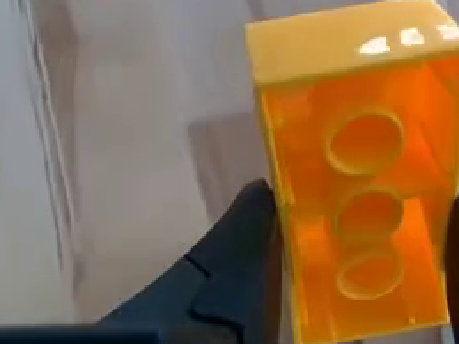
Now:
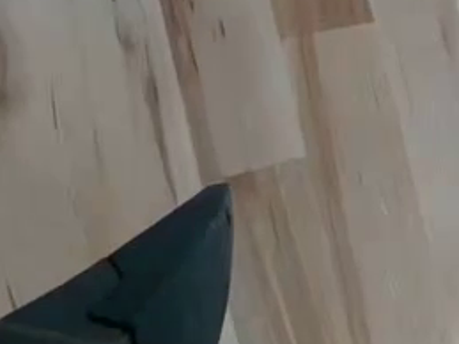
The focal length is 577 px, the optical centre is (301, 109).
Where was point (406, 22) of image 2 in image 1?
out of view
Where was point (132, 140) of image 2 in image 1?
out of view
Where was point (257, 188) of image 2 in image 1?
out of view
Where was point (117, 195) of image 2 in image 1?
out of view
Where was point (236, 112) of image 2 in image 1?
out of view
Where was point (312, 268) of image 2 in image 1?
out of view
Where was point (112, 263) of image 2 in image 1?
on the gripper
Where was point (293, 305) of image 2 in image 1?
out of view
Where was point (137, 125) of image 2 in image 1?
out of view
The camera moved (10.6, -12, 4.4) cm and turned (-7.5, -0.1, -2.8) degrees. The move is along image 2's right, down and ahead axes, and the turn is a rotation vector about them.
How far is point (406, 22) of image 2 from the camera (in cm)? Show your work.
Match in image 1: out of view, so can't triangulate
Depth by eye ≈ 25.2 cm
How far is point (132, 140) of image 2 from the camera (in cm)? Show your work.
Match in image 1: out of view, so can't triangulate
Depth by eye ≈ 21.1 cm
